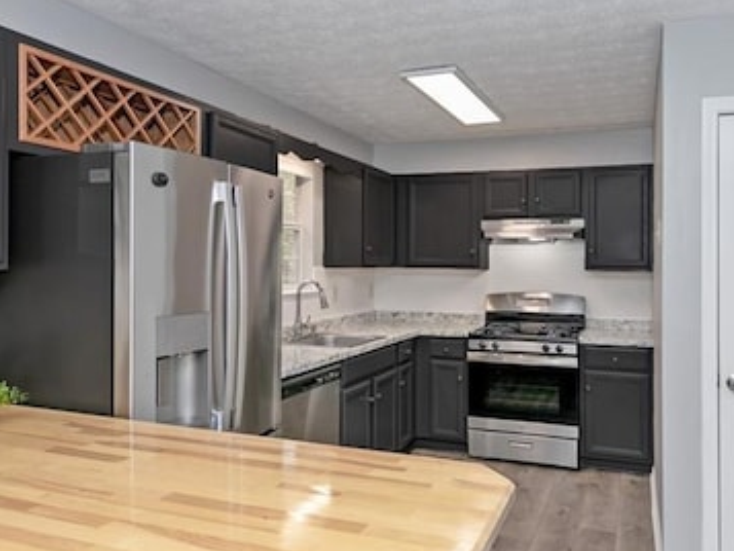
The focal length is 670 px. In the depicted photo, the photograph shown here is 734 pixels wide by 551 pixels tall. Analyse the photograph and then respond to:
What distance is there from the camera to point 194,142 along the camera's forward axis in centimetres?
320

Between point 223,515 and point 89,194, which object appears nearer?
point 223,515

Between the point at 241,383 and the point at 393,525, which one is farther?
the point at 241,383

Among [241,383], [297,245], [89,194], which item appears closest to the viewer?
[89,194]

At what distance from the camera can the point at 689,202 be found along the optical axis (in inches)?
113

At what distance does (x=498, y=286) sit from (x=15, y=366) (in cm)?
397

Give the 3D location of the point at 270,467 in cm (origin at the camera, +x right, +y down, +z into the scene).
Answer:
(-23, 46, 158)

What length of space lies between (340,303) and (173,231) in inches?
122

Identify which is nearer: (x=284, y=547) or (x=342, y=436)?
(x=284, y=547)

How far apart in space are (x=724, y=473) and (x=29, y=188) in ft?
9.82

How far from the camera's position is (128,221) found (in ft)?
7.36

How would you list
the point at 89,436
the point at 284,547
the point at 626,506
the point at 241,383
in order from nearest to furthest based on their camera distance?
1. the point at 284,547
2. the point at 89,436
3. the point at 241,383
4. the point at 626,506

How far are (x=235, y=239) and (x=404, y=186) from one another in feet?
10.2

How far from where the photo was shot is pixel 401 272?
5958 millimetres

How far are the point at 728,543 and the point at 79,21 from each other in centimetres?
354

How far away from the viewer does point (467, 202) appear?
541 cm

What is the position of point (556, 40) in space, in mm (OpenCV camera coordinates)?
(888, -1100, 3107)

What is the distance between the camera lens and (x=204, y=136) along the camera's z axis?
328cm

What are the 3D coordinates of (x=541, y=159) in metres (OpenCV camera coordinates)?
(1.42, -0.94, 5.36)

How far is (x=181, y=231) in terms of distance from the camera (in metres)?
2.44

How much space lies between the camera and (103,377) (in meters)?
2.25

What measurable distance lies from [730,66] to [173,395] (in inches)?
104

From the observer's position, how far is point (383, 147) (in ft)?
19.3
